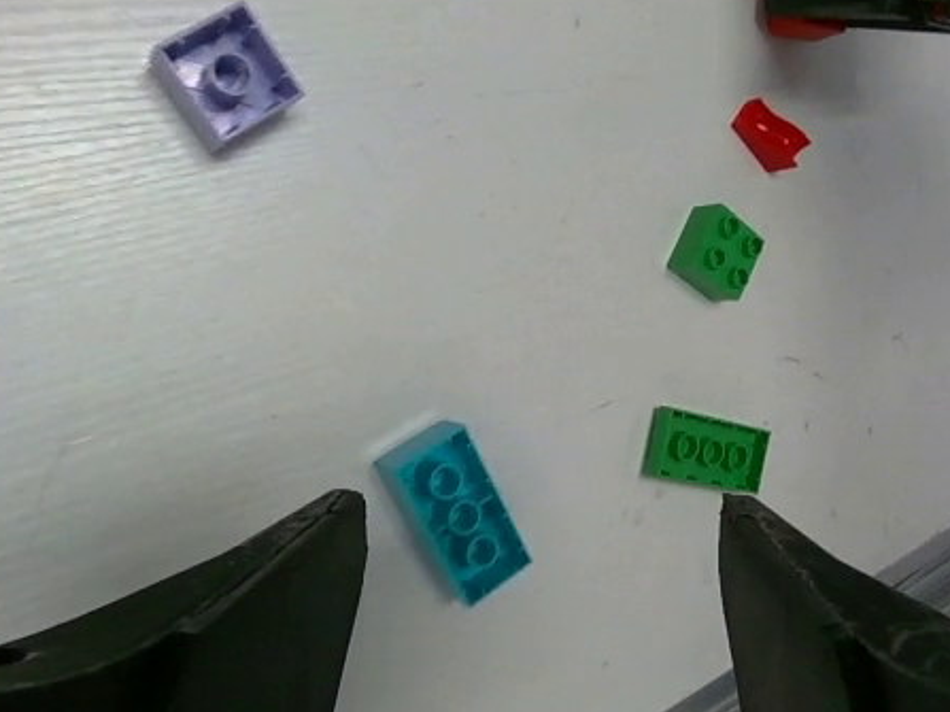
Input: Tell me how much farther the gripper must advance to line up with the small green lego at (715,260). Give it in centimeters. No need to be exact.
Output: It's 21 centimeters.
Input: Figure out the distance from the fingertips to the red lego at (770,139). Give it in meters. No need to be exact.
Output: It measures 0.30 meters.
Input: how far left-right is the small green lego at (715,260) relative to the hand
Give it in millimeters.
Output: It comes to 68 millimeters to the right.
